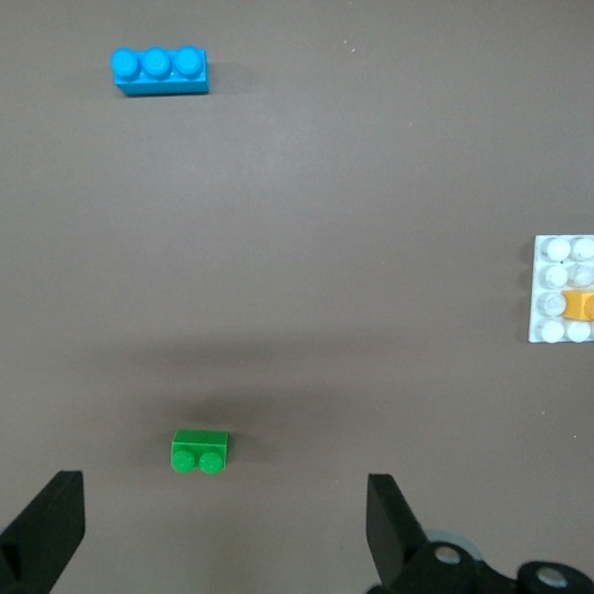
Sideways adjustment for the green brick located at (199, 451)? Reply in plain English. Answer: Estimate: 0.056 m to the left.
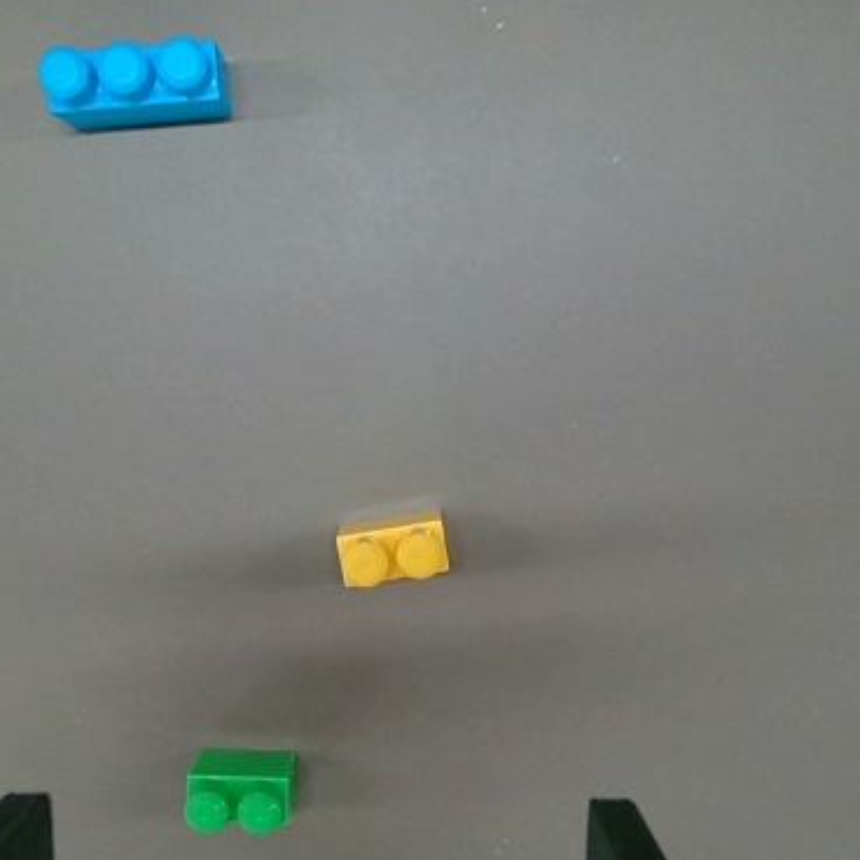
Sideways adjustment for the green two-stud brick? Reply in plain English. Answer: Estimate: 0.076 m to the left.
